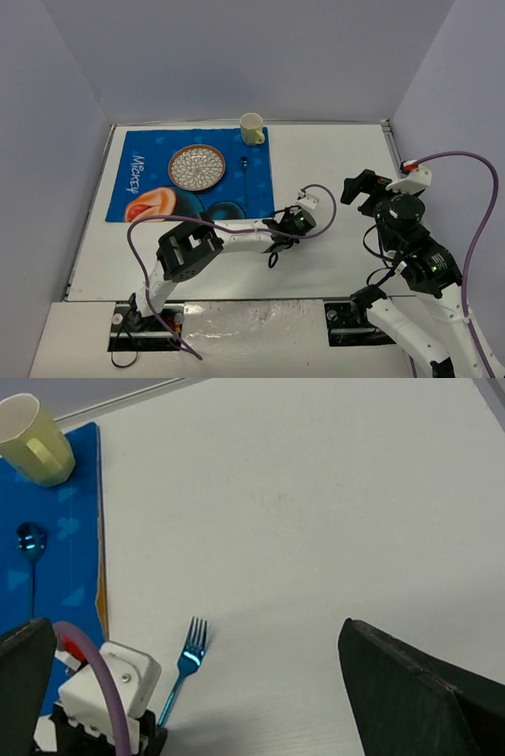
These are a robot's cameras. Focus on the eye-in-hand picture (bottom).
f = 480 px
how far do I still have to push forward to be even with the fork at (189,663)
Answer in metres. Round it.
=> 0.16 m
